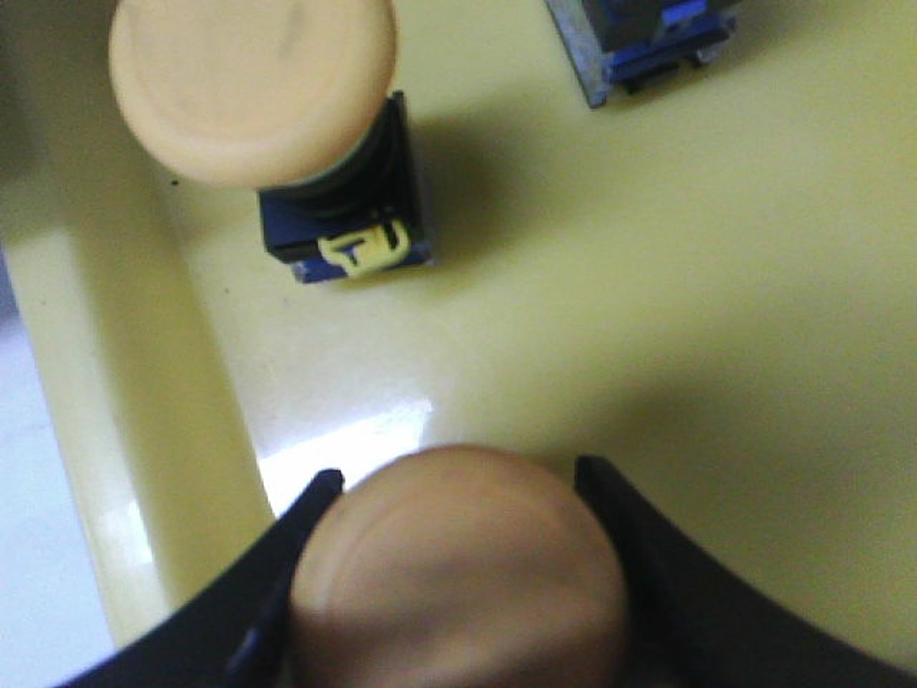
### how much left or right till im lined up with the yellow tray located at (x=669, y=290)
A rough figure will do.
About 4 centimetres right.

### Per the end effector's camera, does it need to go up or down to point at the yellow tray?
It has to go up to point at the yellow tray.

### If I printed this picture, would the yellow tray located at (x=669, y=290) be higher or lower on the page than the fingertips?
The yellow tray located at (x=669, y=290) is higher in the picture.

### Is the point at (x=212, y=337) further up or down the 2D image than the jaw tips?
In the 2D image, the point at (x=212, y=337) appears further up.

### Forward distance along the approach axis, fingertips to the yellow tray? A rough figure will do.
Roughly 5 centimetres.

